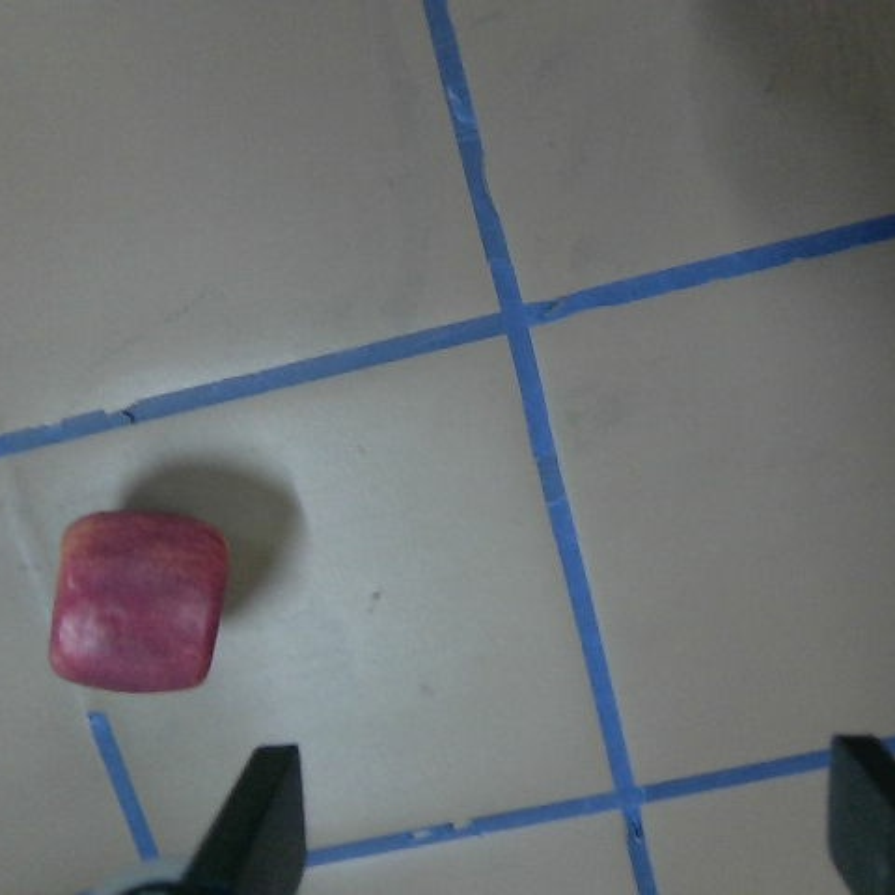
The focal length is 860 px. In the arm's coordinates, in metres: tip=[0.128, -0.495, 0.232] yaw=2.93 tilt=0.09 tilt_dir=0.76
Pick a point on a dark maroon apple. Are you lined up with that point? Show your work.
Dark maroon apple: pixel (142, 577)
Spot straight below the gripper: (549, 490)
Gap right in the image ≈ -0.173 m
Gap up in the image ≈ -0.027 m
Image right, in the arm's axes = (cos(yaw), sin(yaw)) = (cos(2.93), sin(2.93)) = (-0.978, 0.210)
Image up, in the arm's axes = (-sin(yaw), cos(yaw)) = (-0.210, -0.978)
Move = gap right × image right + gap up × image up = -0.173 × (-0.978, 0.210) + (-0.027) × (-0.210, -0.978) = (0.175, -0.010) m
Goal = tip + move = (0.128, -0.495) + (0.175, -0.010) = (0.303, -0.505) m
Length of the move = √(0.175² + (-0.010)²) = 0.175 m
Lined up (within 0.02 m)? 0.175 ≥ 0.02, so no
